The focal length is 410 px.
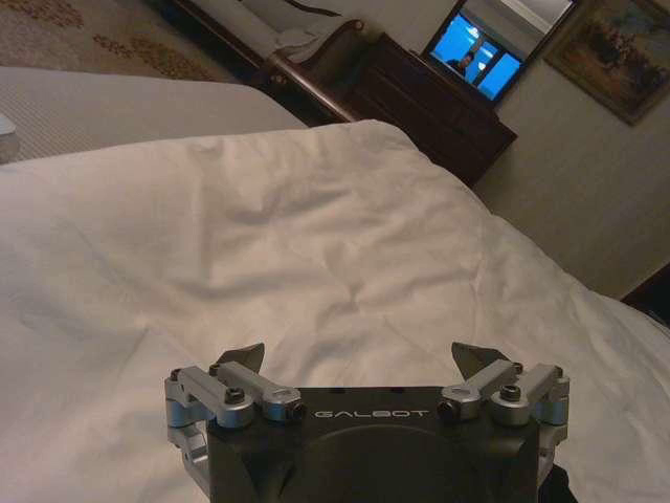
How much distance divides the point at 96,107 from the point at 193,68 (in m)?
2.068

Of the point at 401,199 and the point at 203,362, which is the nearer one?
the point at 203,362

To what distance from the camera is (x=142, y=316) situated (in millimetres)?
299

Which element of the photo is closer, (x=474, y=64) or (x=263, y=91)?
(x=263, y=91)

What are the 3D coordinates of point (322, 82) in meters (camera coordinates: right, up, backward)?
(-0.113, 1.263, -2.960)

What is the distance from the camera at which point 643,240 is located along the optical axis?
313.3cm

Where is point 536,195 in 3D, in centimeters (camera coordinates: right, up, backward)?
(155.1, 49.3, -323.5)

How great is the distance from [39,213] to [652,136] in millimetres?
3663

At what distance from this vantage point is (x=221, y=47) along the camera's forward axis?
3.201 m

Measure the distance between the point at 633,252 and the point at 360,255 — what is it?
3.421 meters

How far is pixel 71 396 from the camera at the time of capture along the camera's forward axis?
0.237m

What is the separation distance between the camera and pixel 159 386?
27.3 cm

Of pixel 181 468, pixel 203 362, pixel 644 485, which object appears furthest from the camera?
pixel 644 485

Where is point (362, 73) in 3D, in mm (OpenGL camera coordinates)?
(167, 1278, -2857)

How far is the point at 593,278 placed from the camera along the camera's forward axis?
10.887 ft

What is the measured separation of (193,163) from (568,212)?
339.5 cm

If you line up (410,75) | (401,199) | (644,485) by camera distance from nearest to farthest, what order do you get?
(644,485) < (401,199) < (410,75)

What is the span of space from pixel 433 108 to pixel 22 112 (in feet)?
8.381

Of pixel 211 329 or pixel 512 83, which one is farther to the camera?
pixel 512 83

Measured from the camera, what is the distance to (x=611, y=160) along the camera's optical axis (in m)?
3.018

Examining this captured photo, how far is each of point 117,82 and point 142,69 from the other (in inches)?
56.93

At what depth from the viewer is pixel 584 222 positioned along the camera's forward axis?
320.2 cm

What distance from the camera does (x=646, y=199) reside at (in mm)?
3038
